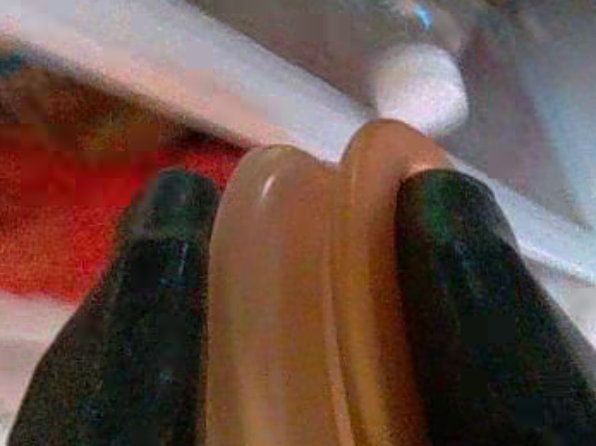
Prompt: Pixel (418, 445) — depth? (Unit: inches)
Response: 2.7 inches

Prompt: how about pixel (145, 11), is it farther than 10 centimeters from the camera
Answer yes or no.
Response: Yes

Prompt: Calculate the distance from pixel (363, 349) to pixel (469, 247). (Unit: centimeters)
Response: 1.5 centimeters

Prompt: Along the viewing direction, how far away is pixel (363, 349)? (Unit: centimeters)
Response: 7.2 centimeters

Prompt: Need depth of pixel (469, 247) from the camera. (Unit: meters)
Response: 0.074 meters

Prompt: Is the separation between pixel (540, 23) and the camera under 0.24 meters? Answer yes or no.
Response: No

